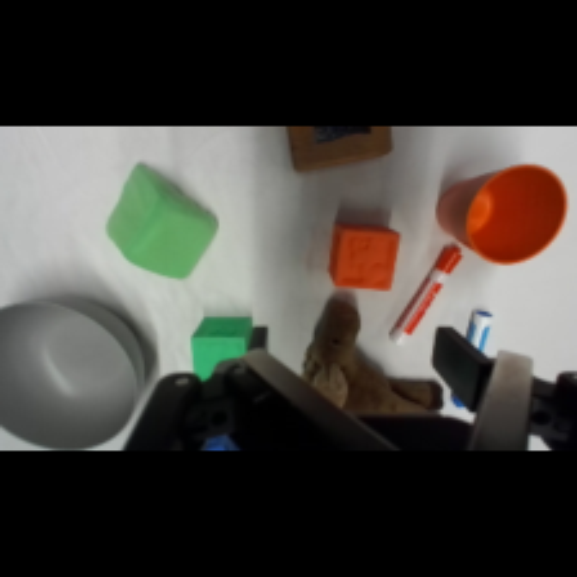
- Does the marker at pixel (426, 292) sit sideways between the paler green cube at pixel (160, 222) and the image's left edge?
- No
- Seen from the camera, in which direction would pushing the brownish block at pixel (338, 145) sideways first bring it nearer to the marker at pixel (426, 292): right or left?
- Right
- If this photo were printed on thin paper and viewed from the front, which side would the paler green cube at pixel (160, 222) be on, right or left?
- Left
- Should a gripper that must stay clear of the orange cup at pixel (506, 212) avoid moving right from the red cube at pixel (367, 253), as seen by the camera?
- Yes
